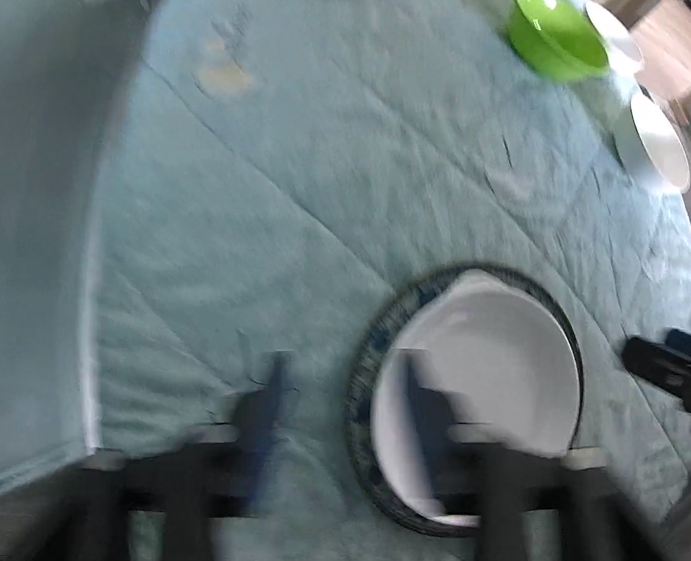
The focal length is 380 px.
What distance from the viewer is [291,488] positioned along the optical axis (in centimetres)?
19.6

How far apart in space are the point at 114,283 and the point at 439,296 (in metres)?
0.196

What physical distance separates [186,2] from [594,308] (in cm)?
43.1

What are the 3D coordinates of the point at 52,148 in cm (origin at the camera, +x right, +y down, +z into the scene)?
(-50.0, -21.8, 47.7)

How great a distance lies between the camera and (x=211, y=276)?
209 mm

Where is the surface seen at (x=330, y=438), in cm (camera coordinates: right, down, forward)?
(-0.8, 9.2, 20.7)

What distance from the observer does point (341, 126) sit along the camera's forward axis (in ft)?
0.807

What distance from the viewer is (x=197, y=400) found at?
0.637 feet

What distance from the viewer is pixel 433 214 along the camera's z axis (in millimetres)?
248

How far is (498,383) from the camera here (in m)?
0.225

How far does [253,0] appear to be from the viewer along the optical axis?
0.829ft

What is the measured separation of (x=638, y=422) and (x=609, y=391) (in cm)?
6.4

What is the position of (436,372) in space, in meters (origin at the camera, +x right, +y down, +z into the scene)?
(0.054, 0.055, 0.219)

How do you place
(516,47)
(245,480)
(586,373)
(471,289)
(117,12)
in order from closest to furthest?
(245,480) < (471,289) < (586,373) < (516,47) < (117,12)

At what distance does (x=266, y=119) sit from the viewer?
0.771 ft

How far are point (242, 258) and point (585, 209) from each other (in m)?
0.284

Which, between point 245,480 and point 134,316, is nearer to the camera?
point 245,480

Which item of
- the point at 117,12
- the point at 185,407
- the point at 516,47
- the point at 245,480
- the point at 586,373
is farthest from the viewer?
the point at 117,12

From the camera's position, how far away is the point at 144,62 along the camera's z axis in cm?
22.2

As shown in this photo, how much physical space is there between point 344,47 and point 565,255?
242mm

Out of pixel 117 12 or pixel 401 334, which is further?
pixel 117 12

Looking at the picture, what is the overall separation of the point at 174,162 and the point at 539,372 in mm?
275

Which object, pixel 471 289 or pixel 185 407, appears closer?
pixel 185 407
